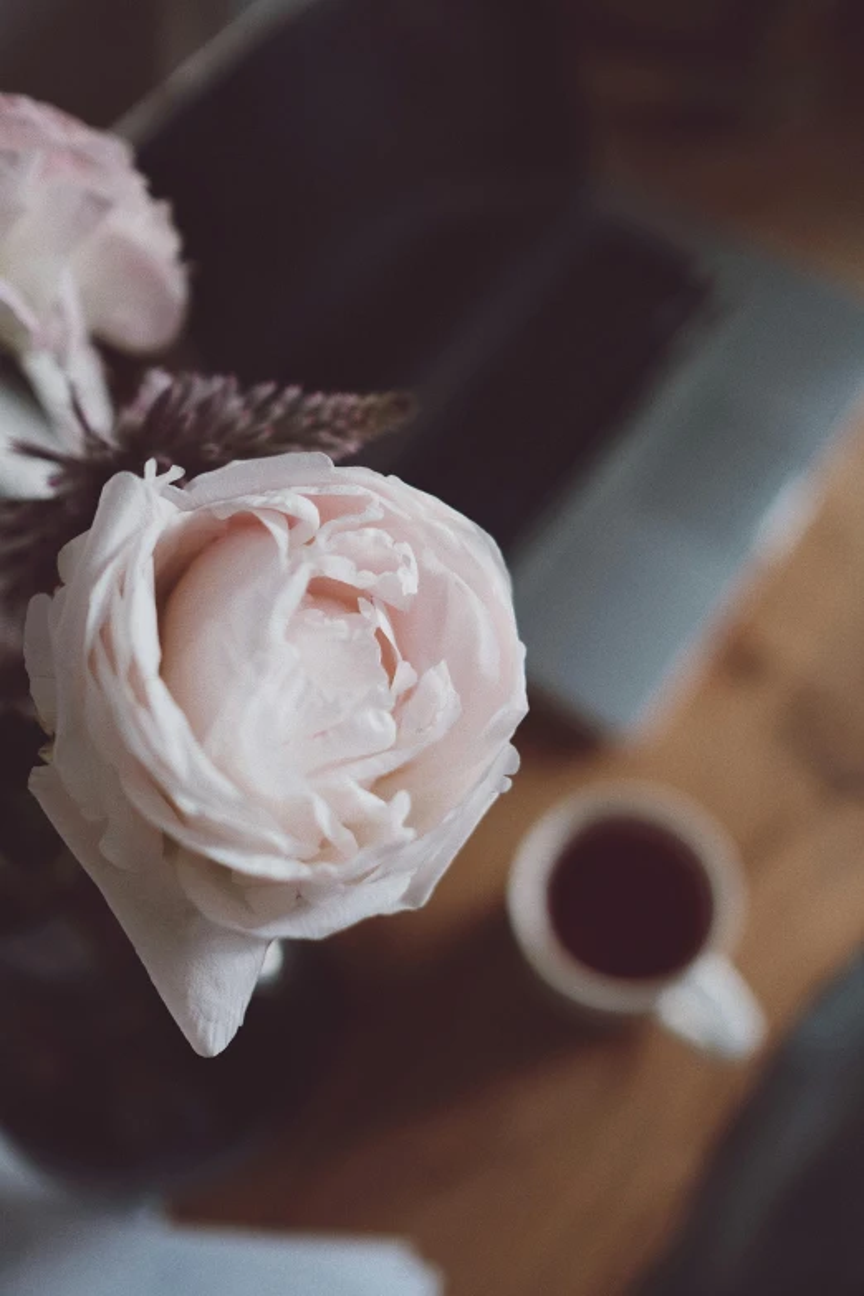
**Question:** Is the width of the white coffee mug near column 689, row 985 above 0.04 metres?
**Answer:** Yes.

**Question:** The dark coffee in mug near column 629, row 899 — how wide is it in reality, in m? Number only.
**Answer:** 0.060

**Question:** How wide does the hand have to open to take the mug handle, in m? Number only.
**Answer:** 0.029

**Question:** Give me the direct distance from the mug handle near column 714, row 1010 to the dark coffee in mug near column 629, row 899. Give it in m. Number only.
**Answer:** 0.048

